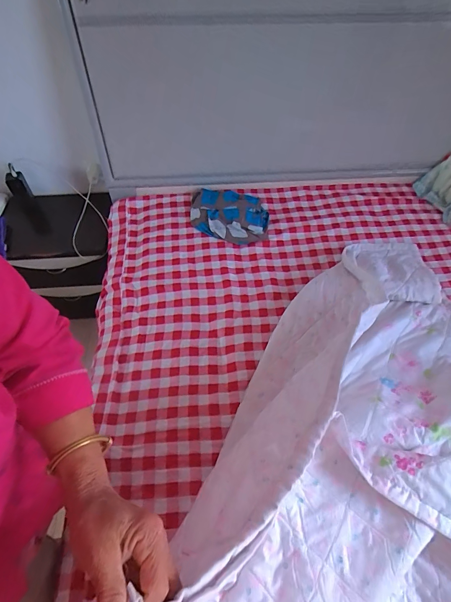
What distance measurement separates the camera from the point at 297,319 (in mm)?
829

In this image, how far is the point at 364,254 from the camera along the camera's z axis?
994 mm

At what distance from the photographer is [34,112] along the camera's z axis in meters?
1.051

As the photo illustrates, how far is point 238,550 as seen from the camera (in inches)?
11.93

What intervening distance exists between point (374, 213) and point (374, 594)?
998mm

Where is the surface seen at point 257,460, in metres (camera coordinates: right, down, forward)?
(0.044, 0.219, 0.456)

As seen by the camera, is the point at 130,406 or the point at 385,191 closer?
the point at 130,406

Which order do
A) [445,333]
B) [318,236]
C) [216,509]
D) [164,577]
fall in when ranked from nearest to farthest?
[164,577] < [216,509] < [445,333] < [318,236]

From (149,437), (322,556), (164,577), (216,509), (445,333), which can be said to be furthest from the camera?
(445,333)

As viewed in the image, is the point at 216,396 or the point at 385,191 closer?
the point at 216,396

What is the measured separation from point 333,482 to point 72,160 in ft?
3.950

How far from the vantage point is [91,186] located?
1213 mm

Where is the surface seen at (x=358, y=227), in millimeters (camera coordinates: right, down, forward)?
(438, -242, 1090)

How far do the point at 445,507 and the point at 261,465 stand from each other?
37.0cm

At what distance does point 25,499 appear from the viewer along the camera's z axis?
39.9cm

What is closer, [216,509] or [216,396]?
[216,509]

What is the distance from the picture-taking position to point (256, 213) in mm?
1124

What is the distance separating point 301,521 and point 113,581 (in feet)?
1.347

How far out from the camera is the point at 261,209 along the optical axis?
44.63 inches

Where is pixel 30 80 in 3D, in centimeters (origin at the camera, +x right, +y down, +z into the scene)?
(-58.4, -65.8, 99.2)

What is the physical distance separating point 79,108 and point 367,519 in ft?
4.154

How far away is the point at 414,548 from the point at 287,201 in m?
0.990

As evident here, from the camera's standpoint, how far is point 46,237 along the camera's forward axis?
1.255 meters
